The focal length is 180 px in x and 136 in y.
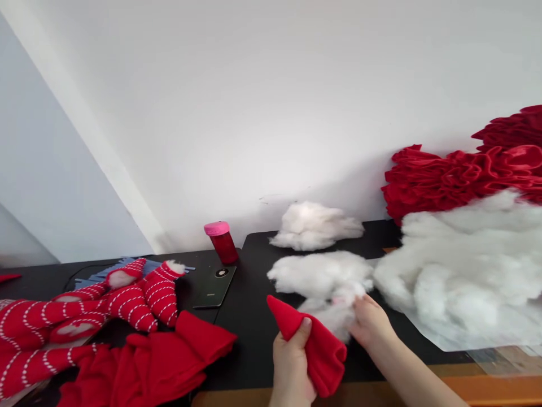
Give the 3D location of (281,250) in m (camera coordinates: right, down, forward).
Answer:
(0.040, 0.224, 0.632)

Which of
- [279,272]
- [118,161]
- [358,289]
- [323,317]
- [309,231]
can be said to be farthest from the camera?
[118,161]

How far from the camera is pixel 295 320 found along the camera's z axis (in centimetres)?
28.5

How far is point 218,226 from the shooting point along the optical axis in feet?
1.826

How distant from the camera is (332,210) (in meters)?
0.588

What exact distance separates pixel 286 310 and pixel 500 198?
49.7 centimetres

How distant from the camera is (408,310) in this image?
1.090ft

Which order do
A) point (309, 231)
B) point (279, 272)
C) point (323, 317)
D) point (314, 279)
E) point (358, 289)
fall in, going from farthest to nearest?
1. point (309, 231)
2. point (279, 272)
3. point (314, 279)
4. point (358, 289)
5. point (323, 317)

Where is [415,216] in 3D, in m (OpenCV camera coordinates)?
(0.390, 0.045, 0.465)

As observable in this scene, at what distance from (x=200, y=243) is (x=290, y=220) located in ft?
1.984

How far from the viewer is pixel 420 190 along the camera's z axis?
0.492 metres

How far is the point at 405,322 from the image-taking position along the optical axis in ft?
1.066

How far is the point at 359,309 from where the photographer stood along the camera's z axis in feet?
0.939

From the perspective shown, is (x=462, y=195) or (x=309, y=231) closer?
(x=462, y=195)

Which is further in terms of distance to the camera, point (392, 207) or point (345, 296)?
point (392, 207)

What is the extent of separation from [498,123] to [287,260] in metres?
0.768

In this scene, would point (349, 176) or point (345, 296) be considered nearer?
point (345, 296)

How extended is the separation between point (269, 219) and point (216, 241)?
25.2 cm

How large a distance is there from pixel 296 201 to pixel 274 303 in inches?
20.06

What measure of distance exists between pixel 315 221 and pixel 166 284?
48.2 cm

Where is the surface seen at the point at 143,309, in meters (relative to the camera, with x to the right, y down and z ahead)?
(-0.283, 0.315, 0.405)

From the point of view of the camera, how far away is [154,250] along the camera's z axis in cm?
74.5

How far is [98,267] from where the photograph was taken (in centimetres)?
68.2
